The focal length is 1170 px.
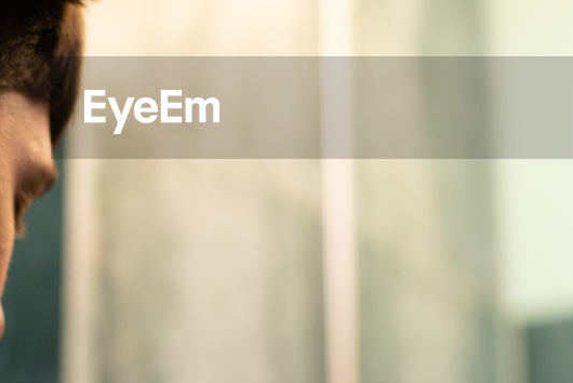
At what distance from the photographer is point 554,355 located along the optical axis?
2.29m

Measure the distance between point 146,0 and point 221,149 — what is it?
341mm

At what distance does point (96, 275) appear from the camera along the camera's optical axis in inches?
76.0

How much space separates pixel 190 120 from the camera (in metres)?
2.21

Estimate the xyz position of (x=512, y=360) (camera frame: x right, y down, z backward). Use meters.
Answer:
(0.44, 0.33, -2.33)

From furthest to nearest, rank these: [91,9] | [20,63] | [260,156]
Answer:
[260,156] > [91,9] > [20,63]

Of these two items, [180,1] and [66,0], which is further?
[180,1]

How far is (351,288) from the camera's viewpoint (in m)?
2.50

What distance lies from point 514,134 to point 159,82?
0.72 meters

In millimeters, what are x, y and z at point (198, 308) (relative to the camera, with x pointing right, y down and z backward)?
(-163, 215, -2184)

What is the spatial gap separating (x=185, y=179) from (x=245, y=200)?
0.19 meters

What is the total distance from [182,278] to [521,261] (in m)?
0.68

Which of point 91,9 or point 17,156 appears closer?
point 17,156

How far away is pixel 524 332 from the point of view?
2.33m

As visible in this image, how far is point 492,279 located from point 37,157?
1.71 m

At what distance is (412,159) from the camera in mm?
2477

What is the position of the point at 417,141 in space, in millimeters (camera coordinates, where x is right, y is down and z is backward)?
(276, -106, -2471)

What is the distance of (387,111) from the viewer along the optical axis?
253cm

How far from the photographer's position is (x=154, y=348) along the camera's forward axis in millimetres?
2049

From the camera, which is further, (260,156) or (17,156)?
(260,156)

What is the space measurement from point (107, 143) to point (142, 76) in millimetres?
172

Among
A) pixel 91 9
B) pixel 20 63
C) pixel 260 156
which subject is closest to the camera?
pixel 20 63

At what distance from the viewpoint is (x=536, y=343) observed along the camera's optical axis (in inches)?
91.0
